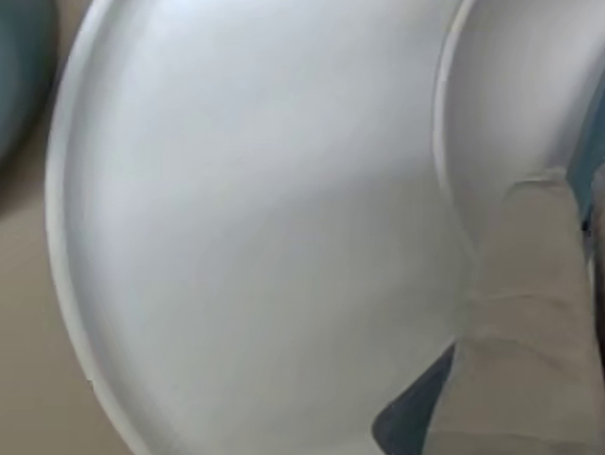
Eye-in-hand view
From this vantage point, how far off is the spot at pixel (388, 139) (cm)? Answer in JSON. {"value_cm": 26.5}
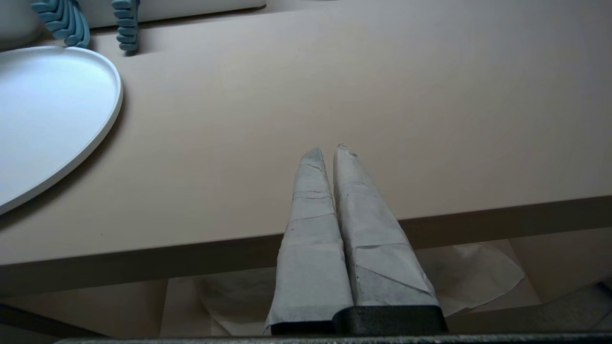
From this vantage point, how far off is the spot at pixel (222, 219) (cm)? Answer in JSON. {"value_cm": 22.0}
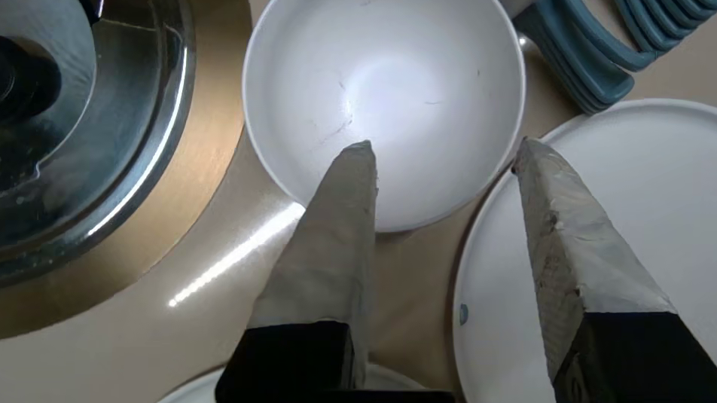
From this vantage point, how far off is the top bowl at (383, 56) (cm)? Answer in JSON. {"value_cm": 22.5}
